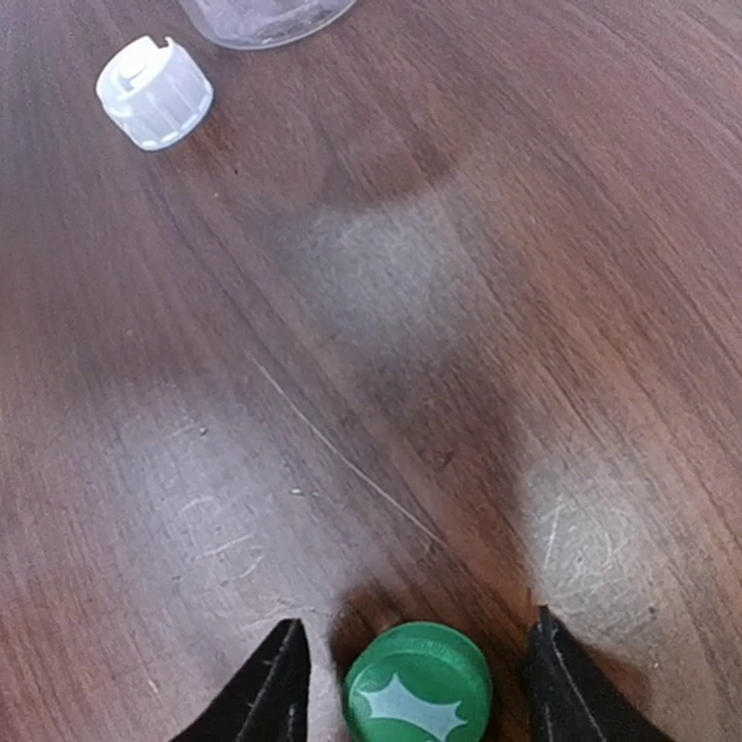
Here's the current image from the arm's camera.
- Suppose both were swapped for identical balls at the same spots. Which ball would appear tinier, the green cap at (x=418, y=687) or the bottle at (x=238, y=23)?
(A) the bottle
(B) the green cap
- (A) the bottle
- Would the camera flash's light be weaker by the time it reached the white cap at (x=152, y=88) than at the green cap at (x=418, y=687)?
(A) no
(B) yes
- (B) yes
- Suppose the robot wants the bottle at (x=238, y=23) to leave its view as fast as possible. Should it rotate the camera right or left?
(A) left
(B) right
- (B) right
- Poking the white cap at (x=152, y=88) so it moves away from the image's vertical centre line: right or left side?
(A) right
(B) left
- (A) right
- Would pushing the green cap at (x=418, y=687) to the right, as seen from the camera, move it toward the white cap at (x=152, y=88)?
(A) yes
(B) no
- (B) no
